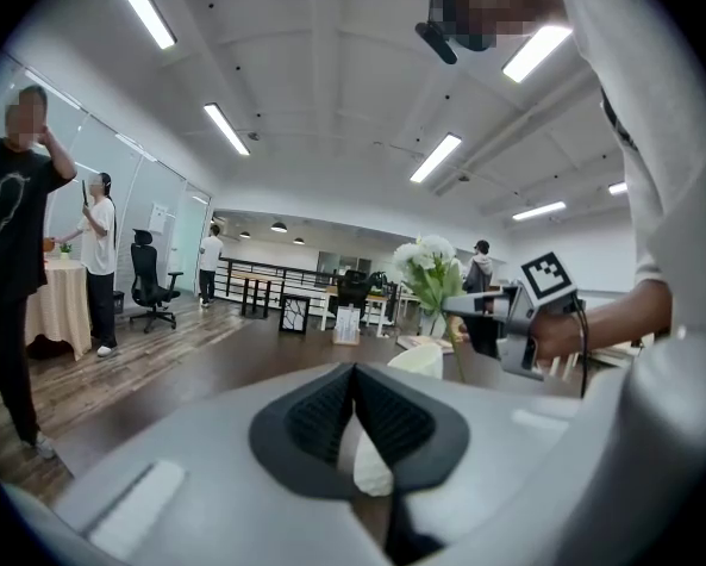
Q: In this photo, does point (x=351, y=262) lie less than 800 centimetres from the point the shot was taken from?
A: Yes.
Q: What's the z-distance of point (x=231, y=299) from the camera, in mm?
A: 3679 millimetres.
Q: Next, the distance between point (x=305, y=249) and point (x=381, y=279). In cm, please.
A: 307.6 centimetres.
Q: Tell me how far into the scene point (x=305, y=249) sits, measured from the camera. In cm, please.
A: 514.7 centimetres.
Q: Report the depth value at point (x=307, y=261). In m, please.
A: 5.200 metres.
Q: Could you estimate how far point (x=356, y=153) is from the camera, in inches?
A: 125.7 inches.
